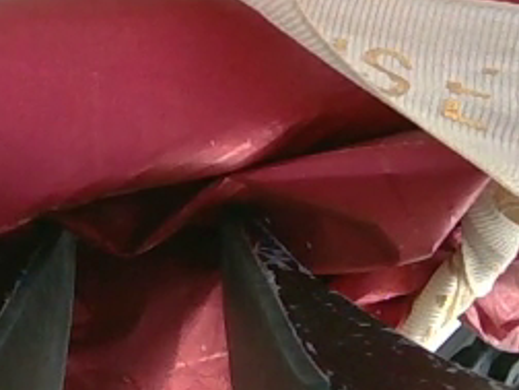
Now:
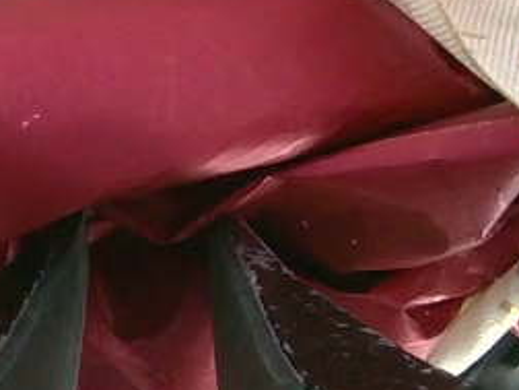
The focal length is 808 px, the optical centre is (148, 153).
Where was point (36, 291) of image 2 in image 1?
on the gripper
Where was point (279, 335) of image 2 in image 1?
on the gripper
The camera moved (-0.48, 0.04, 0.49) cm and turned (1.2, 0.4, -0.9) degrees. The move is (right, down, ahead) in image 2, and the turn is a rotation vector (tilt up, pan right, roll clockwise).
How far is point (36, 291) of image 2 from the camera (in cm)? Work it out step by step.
In image 1: it moves with the camera, so can't triangulate
Depth: about 10.2 cm
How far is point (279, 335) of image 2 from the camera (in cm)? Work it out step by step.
In image 1: it moves with the camera, so can't triangulate
Depth: about 8.8 cm
